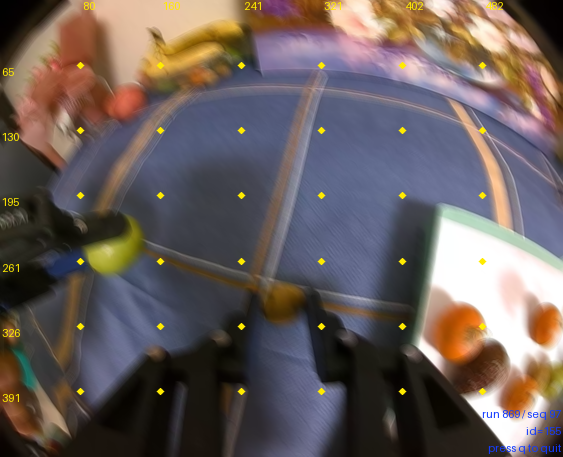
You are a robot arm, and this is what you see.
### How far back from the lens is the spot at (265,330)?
approximately 5.1 inches

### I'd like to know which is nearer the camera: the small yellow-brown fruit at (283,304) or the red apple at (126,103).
the small yellow-brown fruit

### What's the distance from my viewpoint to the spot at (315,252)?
approximately 5.6 inches

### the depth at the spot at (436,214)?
approximately 4.3 inches

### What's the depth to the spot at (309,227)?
approximately 5.9 inches

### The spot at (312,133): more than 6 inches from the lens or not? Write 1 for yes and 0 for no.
1

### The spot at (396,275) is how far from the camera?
approximately 5.0 inches

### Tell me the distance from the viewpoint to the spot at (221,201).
approximately 6.7 inches

